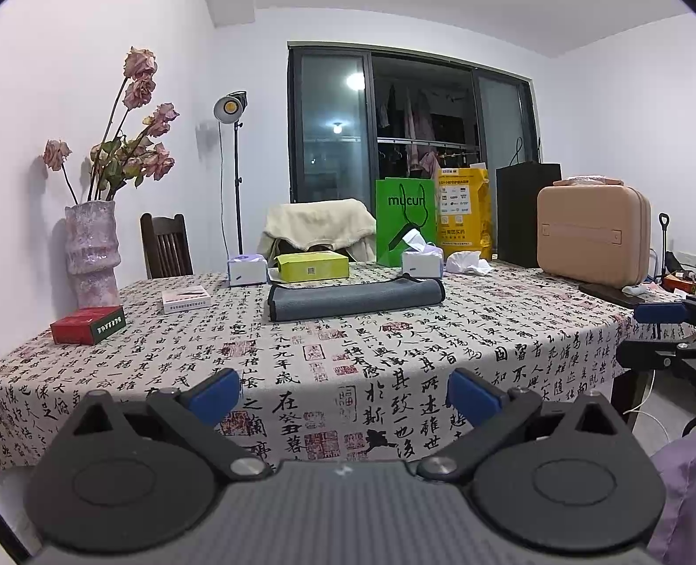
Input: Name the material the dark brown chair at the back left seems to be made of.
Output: Wood
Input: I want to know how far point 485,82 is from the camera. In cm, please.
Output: 251.6 cm
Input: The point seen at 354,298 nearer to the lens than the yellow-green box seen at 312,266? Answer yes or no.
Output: yes
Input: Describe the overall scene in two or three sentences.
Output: A large table covered with a cloth printed with Chinese characters stands in a white-walled room with a dark-framed window. On it are a vase of dried-looking flowers, several boxes and tissues, a rolled grey item, bags and a tan case. Dark gripper jaws with blue pads reach in from the bottom of the view.
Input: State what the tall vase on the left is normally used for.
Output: It is used for holding and displaying flowers.
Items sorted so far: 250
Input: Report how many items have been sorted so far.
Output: 250 items
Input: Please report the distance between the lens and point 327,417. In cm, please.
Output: 31.4 cm
